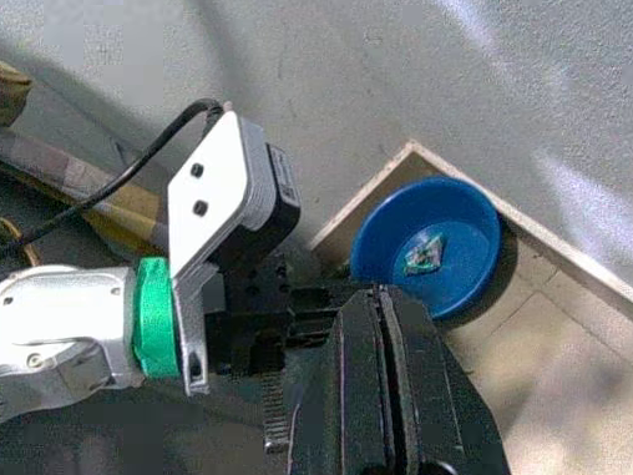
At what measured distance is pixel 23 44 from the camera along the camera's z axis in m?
0.643

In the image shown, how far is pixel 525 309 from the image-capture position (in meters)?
0.808

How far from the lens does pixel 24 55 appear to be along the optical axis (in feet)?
2.138

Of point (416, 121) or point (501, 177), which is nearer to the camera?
point (501, 177)

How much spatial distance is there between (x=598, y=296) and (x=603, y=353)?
86mm

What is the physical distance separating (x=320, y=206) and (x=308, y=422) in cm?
93.6

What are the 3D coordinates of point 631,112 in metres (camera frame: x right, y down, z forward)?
(0.214, -0.085, 0.338)

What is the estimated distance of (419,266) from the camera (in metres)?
0.911

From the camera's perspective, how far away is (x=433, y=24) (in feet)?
1.558

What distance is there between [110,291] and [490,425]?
187mm

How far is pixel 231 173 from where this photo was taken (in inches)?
5.95

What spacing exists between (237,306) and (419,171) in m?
0.812

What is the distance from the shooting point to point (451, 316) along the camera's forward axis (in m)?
0.858

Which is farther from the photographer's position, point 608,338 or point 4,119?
point 608,338

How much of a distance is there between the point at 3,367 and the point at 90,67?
593mm

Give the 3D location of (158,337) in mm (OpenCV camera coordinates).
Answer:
(-66, 42, 212)

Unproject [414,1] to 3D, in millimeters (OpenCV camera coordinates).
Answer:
(92, -221, 469)

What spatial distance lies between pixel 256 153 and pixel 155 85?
0.652 metres

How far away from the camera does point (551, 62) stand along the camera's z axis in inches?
14.47

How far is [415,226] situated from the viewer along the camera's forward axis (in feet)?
3.135

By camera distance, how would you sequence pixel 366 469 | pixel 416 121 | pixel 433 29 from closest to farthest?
pixel 366 469, pixel 433 29, pixel 416 121

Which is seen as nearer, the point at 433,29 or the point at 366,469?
the point at 366,469

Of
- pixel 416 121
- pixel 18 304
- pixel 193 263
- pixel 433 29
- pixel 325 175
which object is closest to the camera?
pixel 193 263
